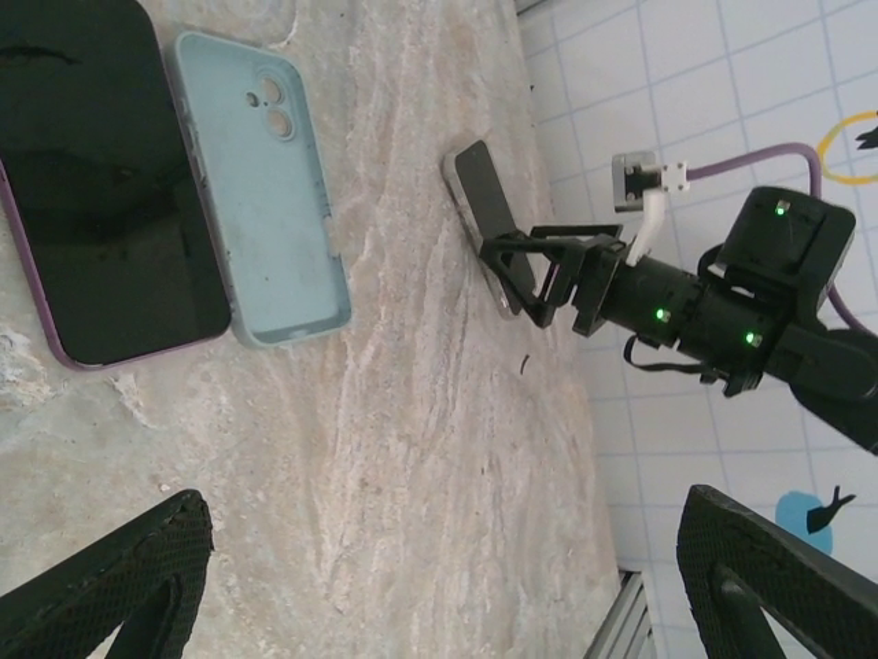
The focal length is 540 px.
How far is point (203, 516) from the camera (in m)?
0.094
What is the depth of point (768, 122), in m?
0.548
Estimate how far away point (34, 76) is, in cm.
18.8
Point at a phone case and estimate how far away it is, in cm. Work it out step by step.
Pixel: (242, 92)
Opposite edges: (228, 40), (297, 339)
Size in the image = √((297 - 228)² + (339 - 40)²) = 307 px
Actual size ≈ 15.4 cm
Depth = focal length × actual size / size in the image = 540 × 15.4 / 307 = 27.1 cm
